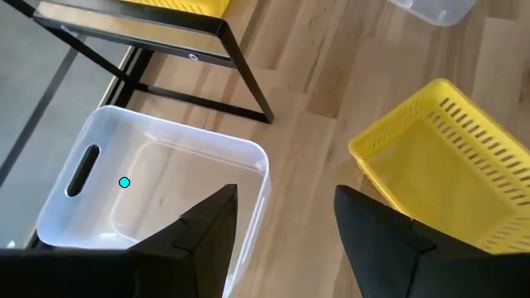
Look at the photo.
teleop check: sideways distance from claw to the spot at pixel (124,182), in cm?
19 centimetres left
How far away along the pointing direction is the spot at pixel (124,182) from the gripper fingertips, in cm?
about 21 centimetres
